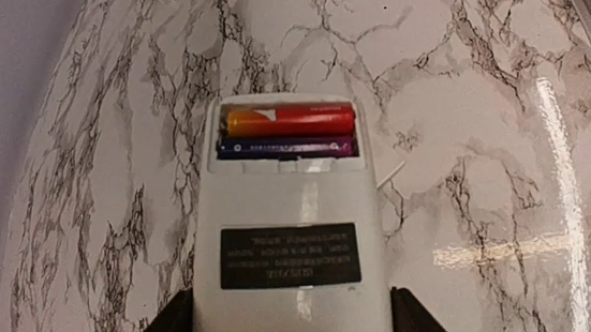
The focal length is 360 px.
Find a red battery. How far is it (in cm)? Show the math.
Location: (301, 119)
Endpoints: (226, 122), (354, 119)
Apparent span = √((354 − 226)² + (122 − 119)²) = 128 px
Physical span ≈ 4.3 cm
Depth = focal length × physical span ÷ apparent span = 360 × 4.3 ÷ 128 = 12.1 cm
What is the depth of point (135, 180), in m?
0.324
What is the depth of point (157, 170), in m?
0.316
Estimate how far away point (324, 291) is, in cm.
8.5
